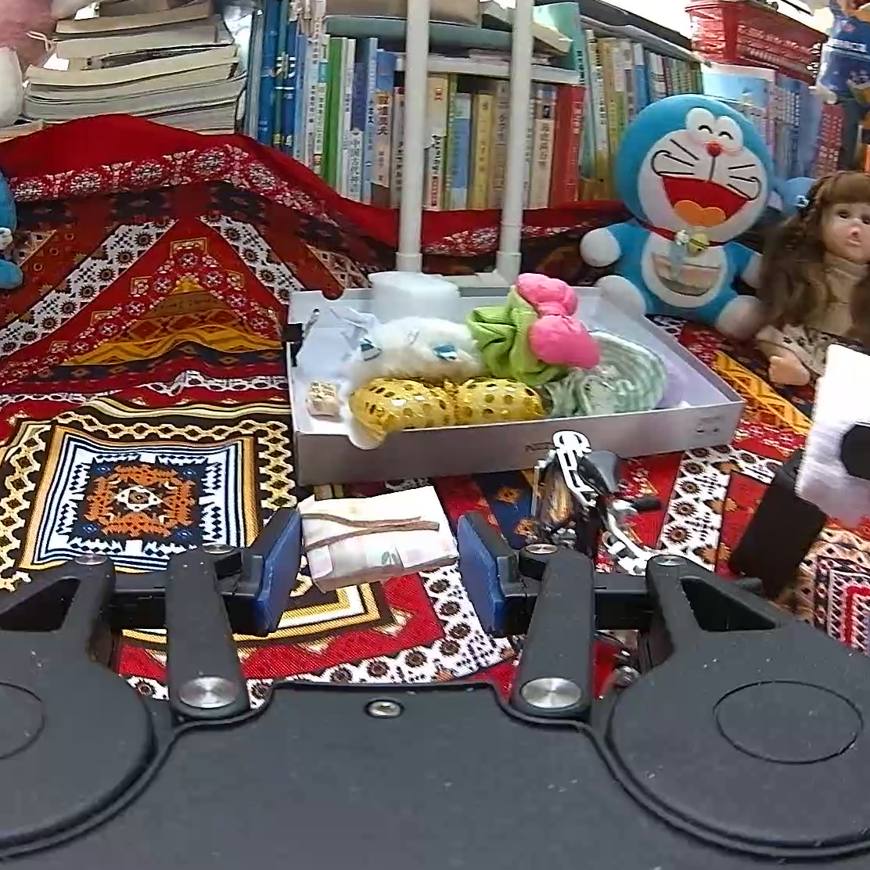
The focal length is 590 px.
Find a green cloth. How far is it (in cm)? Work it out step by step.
Position in the image: (497, 328)
Edge pixels: (492, 307), (538, 386)
Size in the image = √((538 − 492)² + (386 − 307)²) = 91 px
Actual size ≈ 6.0 cm
Distance = focal length × actual size ÷ size in the image = 590 × 6.0 ÷ 91 = 38.9 cm
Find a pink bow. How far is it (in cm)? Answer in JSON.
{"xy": [559, 339], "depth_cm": 32.9}
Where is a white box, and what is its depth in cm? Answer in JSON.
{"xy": [710, 409], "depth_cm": 33.9}
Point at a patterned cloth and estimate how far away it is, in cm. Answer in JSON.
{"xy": [115, 413], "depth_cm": 35.7}
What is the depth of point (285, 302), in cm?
52.2
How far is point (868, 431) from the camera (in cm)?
14.7
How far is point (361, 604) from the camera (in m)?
0.247
